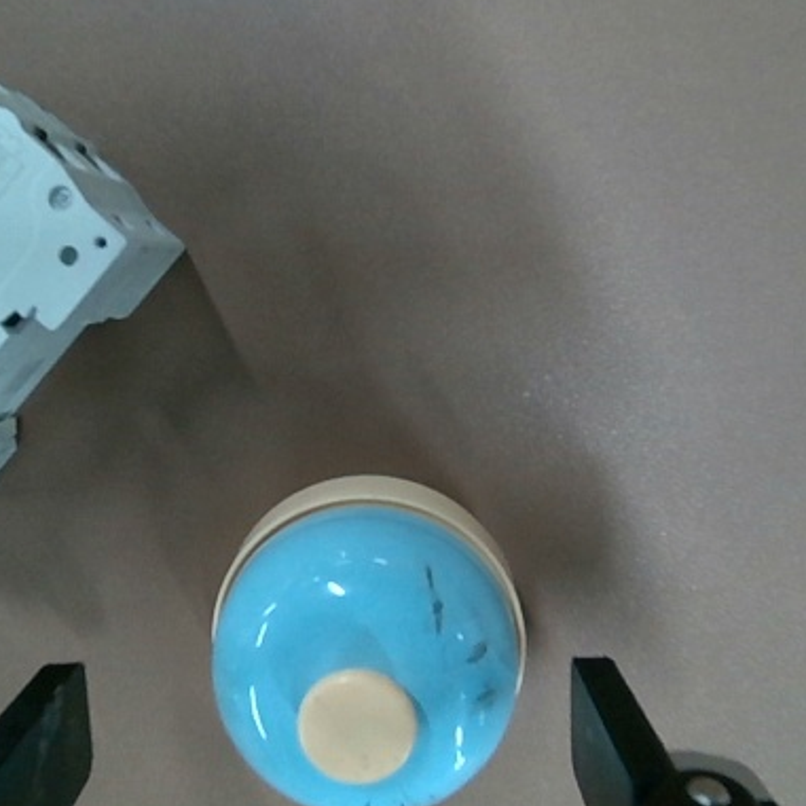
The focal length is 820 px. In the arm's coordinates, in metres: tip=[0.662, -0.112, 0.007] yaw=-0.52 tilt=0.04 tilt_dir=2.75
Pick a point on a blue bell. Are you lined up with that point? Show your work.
Blue bell: pixel (369, 673)
Where the gripper would land: (329, 673)
Gap right in the picture ≈ 0.010 m
Gap up in the picture ≈ 0.014 m
Picture right, in the arm's axes = (cos(yaw), sin(yaw)) = (cos(-0.52), sin(-0.52)) = (0.868, -0.497)
Picture up, in the arm's axes = (-sin(yaw), cos(yaw)) = (0.497, 0.868)
Move = gap right × picture right + gap up × picture up = 0.010 × (0.868, -0.497) + 0.014 × (0.497, 0.868) = (0.016, 0.007) m
Goal = tip + move = (0.662, -0.112) + (0.016, 0.007) = (0.678, -0.105) m
Distance to move = √(0.016² + 0.007²) = 0.017 m
Lined up (within 0.02 m)? 0.017 < 0.02, so yes
